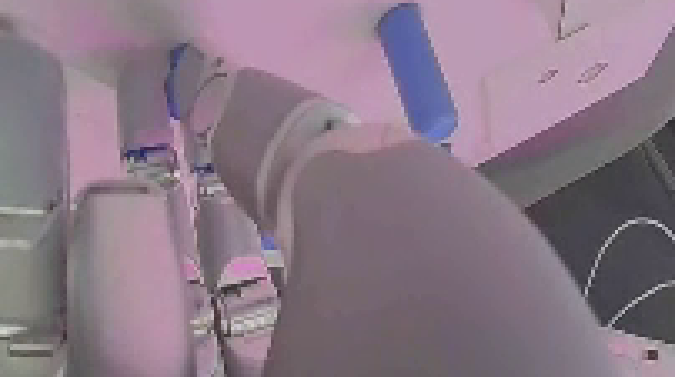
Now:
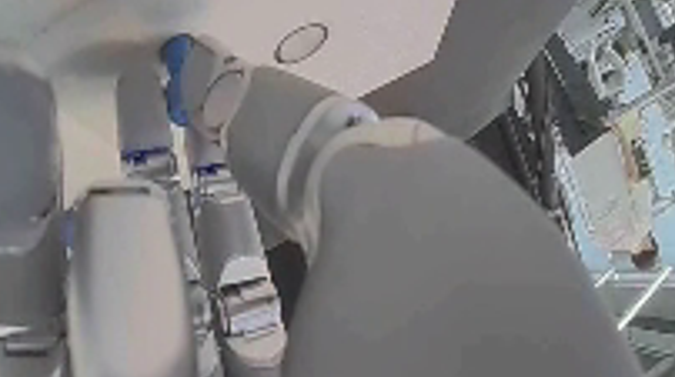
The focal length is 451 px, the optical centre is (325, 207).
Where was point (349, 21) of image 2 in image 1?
[612, 59]
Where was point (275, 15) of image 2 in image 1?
[587, 59]
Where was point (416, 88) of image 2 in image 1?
[628, 96]
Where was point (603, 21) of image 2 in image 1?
out of view
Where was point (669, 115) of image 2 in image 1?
out of view
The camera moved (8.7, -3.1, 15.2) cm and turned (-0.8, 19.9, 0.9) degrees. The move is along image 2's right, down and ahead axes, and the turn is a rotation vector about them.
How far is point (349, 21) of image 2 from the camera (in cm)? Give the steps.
Match in image 1: (612, 59)
Lens distortion: too large to triangulate
Depth by eye ~ 17.8 cm
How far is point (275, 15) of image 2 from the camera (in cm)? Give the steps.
Match in image 1: (587, 59)
Lens distortion: too large to triangulate
Depth by eye ~ 14.6 cm
